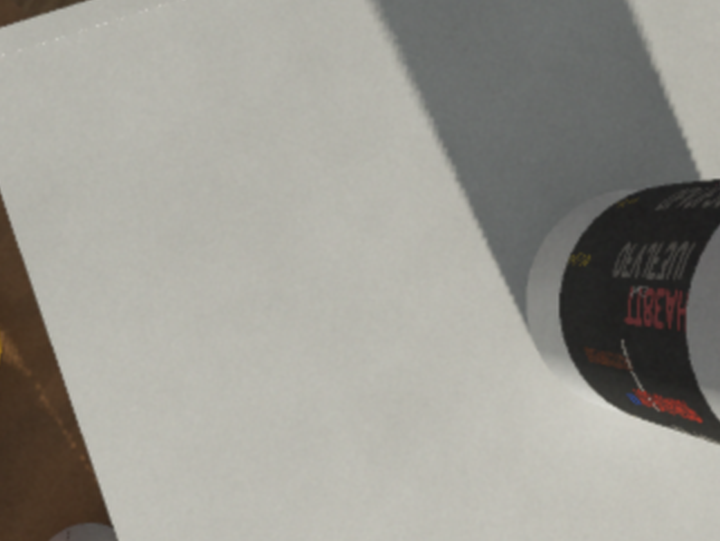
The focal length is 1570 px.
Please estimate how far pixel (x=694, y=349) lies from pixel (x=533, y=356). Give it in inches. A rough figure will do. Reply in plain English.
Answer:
Pixel (x=694, y=349) and pixel (x=533, y=356) are 6 inches apart.
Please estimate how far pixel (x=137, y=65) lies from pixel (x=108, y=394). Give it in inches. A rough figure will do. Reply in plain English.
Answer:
Pixel (x=137, y=65) and pixel (x=108, y=394) are 4 inches apart.
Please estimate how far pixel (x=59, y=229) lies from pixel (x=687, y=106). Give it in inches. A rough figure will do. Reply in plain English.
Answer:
Pixel (x=59, y=229) and pixel (x=687, y=106) are 9 inches apart.
